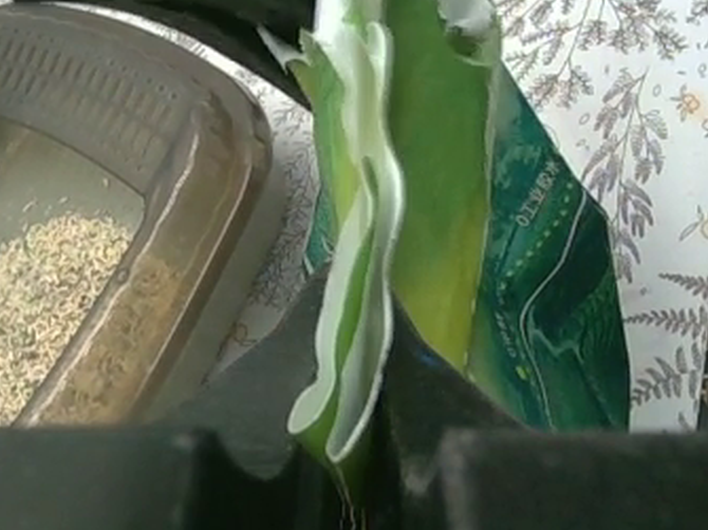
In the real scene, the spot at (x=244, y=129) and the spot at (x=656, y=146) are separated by 19 cm, point to point.
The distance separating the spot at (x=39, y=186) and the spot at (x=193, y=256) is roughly 20 cm.
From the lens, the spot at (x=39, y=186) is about 52 cm away.
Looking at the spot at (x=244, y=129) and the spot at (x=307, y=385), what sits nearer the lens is the spot at (x=307, y=385).
